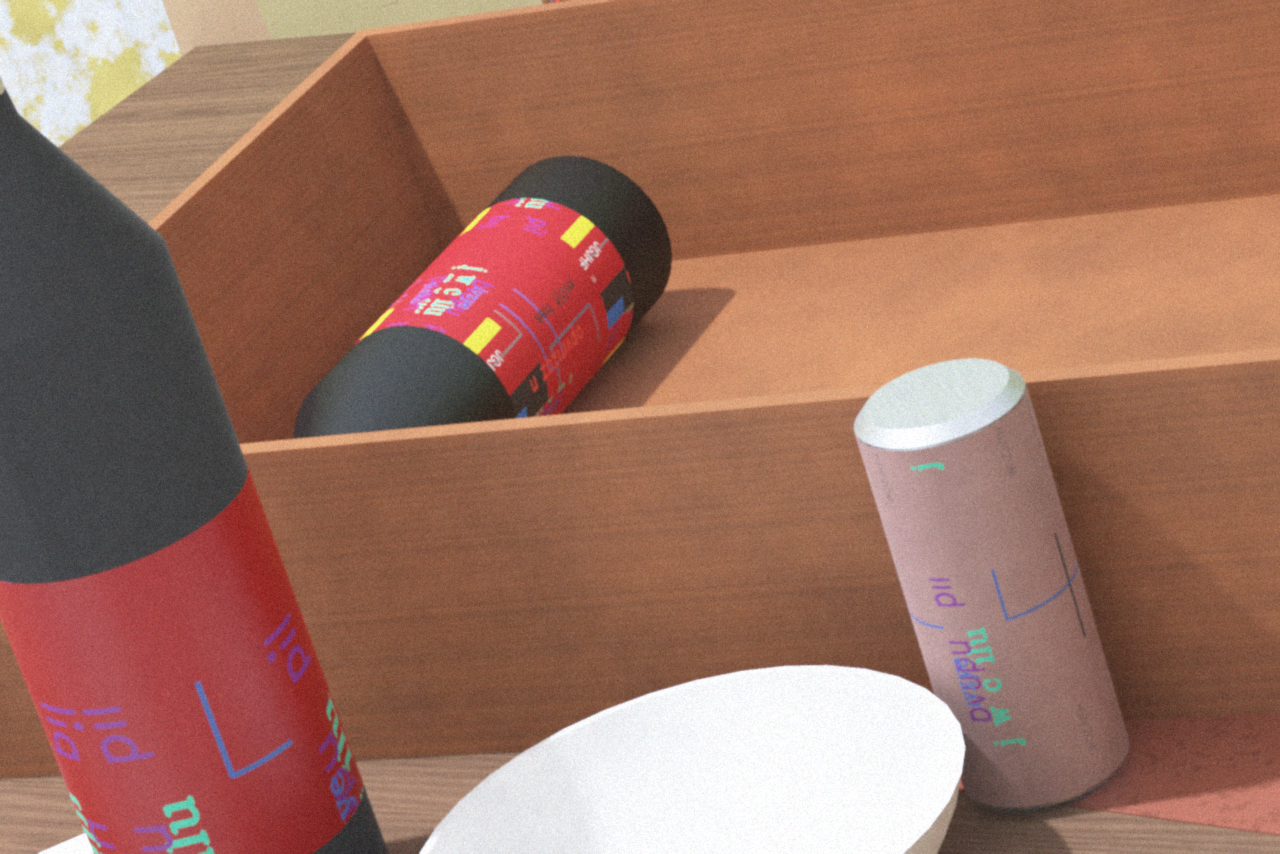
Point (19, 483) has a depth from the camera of 1.36 m.
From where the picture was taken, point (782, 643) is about 1.46 m away.
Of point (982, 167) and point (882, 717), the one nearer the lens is point (882, 717).
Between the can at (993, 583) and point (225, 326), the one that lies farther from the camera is point (225, 326).
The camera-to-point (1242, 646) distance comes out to 1.39 m.
